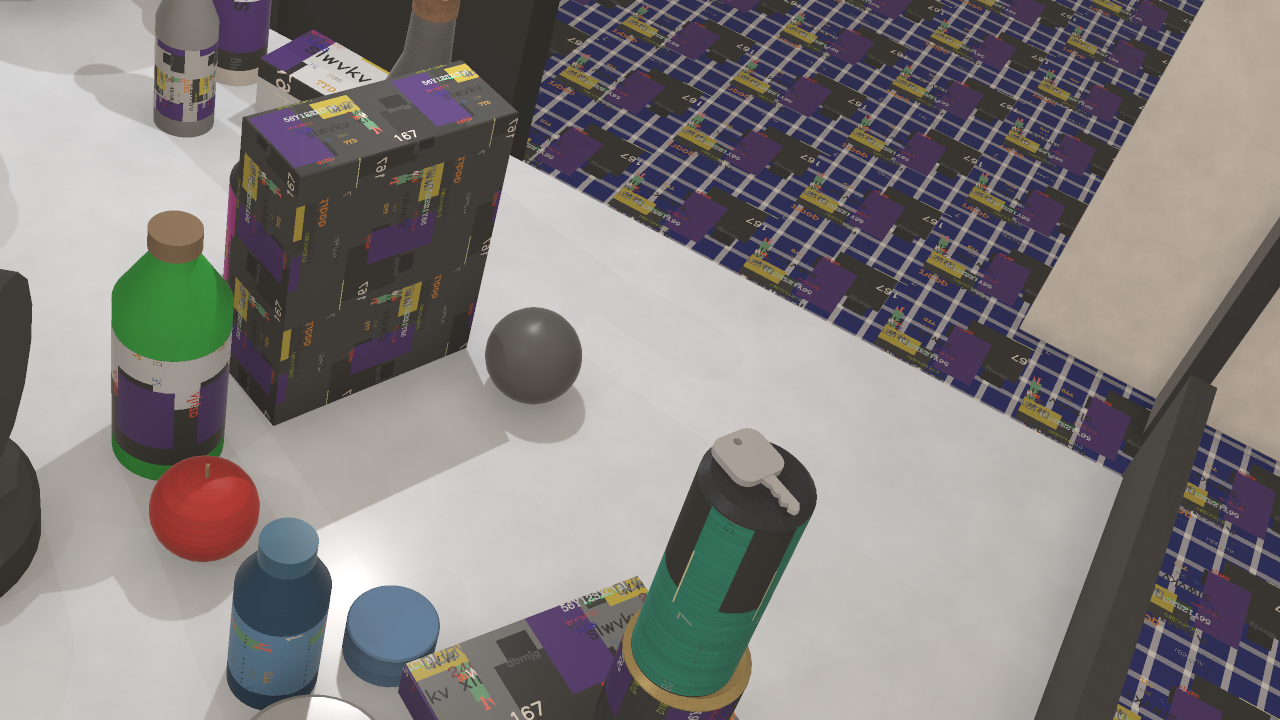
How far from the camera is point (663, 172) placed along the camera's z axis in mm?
2665

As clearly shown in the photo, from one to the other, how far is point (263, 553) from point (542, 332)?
0.980 feet

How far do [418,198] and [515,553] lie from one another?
0.23 m

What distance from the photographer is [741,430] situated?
0.66 metres

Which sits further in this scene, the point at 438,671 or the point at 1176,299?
the point at 1176,299

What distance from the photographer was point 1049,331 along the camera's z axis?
8.391 feet

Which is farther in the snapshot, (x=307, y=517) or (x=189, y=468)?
(x=307, y=517)

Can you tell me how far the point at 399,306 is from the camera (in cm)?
97.8

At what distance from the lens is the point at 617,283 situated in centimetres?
115.7

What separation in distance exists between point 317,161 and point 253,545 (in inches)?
9.31

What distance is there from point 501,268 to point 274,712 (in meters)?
0.44

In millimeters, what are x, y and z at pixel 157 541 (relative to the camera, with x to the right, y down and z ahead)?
(-286, 108, 888)

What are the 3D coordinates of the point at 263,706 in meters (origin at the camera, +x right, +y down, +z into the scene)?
(-0.207, 0.190, 0.823)

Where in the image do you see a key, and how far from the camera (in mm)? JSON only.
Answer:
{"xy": [753, 463], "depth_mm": 642}

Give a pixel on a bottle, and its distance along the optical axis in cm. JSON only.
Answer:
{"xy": [169, 351], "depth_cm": 84.4}

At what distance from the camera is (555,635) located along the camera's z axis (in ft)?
2.87

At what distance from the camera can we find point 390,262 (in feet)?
3.08

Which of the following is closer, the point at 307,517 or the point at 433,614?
the point at 433,614

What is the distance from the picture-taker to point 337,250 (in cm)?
89.7
